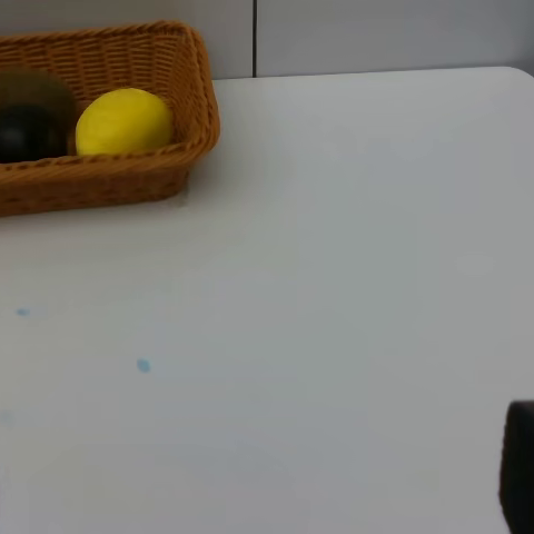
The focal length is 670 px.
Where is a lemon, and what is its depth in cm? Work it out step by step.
Position in the image: (128, 119)
Opposite edges: (77, 126), (172, 115)
Size in the image = √((172 − 77)² + (126 − 115)²) = 96 px
Actual size ≈ 7.6 cm
Distance = focal length × actual size ÷ size in the image = 670 × 7.6 ÷ 96 = 53.0 cm
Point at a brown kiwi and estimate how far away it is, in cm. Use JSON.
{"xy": [15, 86], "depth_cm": 58.4}
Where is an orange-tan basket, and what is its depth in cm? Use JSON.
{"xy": [160, 58], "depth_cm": 62.4}
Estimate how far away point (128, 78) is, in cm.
63.1
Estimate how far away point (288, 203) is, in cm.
55.2
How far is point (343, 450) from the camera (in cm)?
40.3
